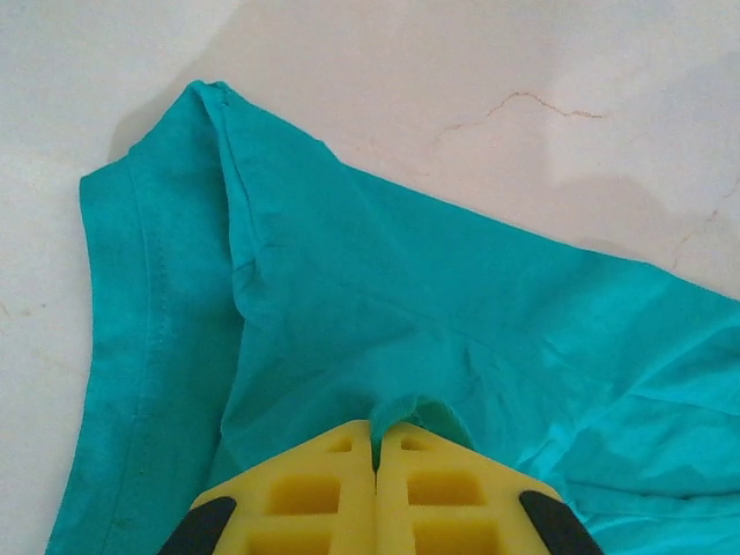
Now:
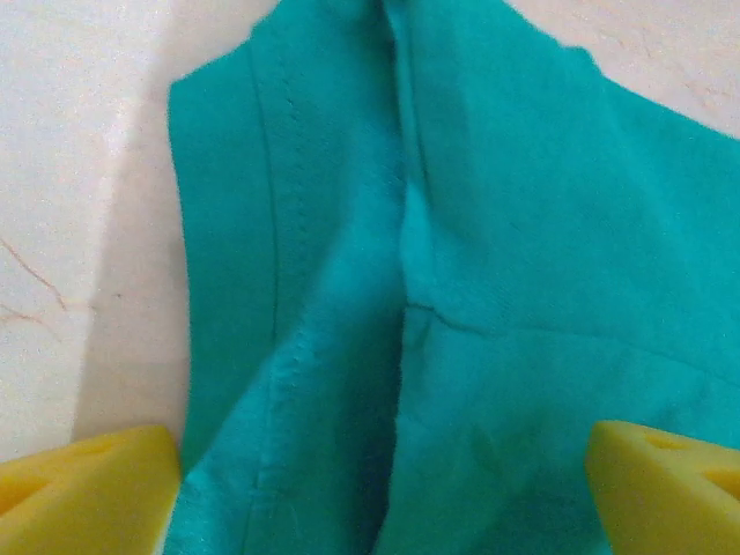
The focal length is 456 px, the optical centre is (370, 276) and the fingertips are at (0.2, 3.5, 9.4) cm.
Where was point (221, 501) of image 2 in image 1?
[113, 422]
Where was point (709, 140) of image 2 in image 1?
[409, 194]
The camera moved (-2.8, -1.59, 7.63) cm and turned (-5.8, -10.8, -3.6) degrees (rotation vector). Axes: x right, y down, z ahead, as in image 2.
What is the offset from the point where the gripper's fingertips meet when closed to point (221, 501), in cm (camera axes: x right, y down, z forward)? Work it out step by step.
In image 1: (113, 422)
Lens distortion: small
Corrected for the turn = (113, 422) rotated by (5.8, 10.8, 3.6) degrees = (215, 351)
Disparity in y = 351 - 501 = -150 px
Pixels from centre = 351 - 276 = 75 px
Depth = (focal length * move down - pixels from centre * move ahead) / disparity = (456 * (-1.59) - 75 * 7.63) / (-150) = (-725.04 - 572.25) / (-150) = -1297.29 / (-150) = 8.6 cm
Right of the camera = (x - centre x) * depth / focal length = (221 - 370) * 8.6 / 456 = -2.8 cm
Down from the camera = (y - centre y) * depth / focal length = (501 - 276) * 8.6 / 456 = 4.2 cm
From the fingertips = (right, down, depth) - fingertips = (-2.8, 4.2, 8.6) - (0.2, 3.5, 9.4) = (-3.0, 0.7, -0.8) cm
If I closed now, would that point be between the fingertips? maybe
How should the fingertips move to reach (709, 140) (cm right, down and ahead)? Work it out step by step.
In image 1: (409, 194)
Lens distortion: small
Corrected for the turn = (409, 194) rotated by (5.8, 10.8, 3.6) degrees = (507, 147)
Disparity in x = 507 - 709 = -202 px
Pixels from centre = 507 - 370 = 137 px
Depth = (focal length * move right - pixels from centre * move ahead) / disparity = (456 * (-2.8) - 137 * 7.63) / (-202) = (-1276.8 - 1045.31) / (-202) = -2322.11 / (-202) = 11.5 cm
Right of the camera ~ 8.7 cm
Down from the camera ~ -3.5 cm
From the fingertips = (right, down, depth) - fingertips = (8.7, -3.5, 11.5) - (0.2, 3.5, 9.4) = (8.5, -7.0, 2.1) cm
If I closed now, would that point be between the fingertips? no
